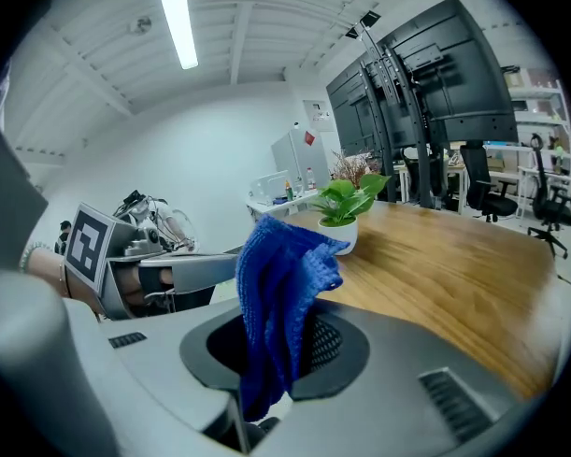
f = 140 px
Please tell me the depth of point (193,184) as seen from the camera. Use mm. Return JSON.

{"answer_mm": 1811}

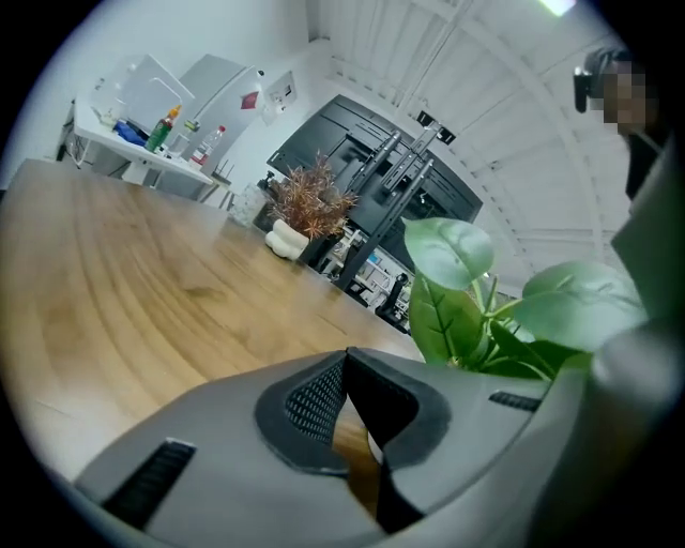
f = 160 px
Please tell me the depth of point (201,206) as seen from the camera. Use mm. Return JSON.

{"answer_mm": 307}

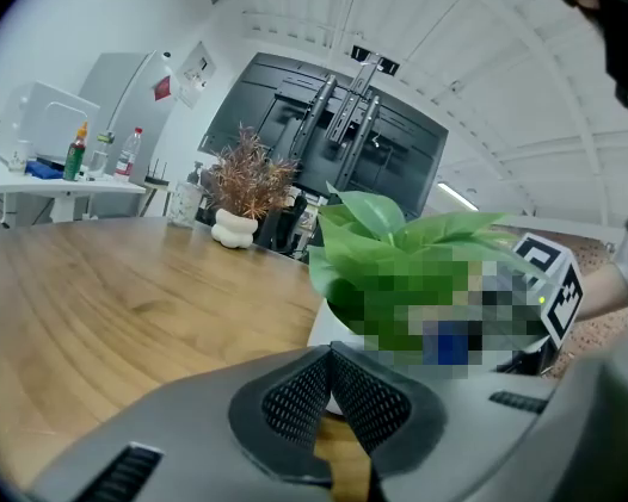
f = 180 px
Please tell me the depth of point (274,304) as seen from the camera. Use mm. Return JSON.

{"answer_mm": 268}

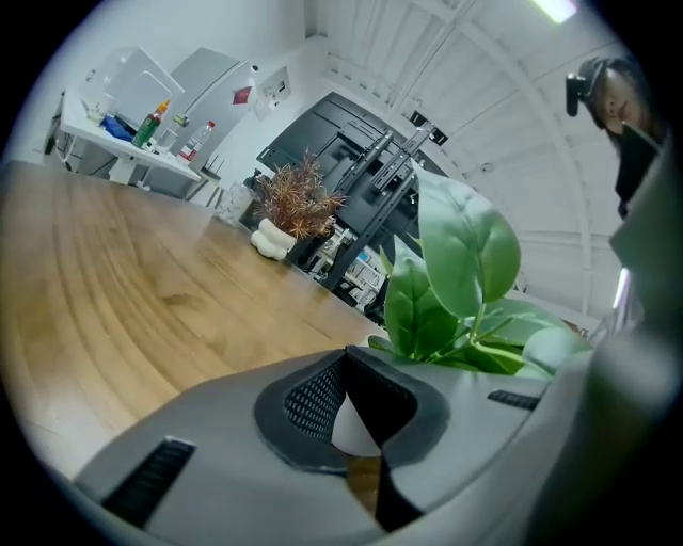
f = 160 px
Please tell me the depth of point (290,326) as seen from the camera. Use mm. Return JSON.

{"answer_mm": 224}

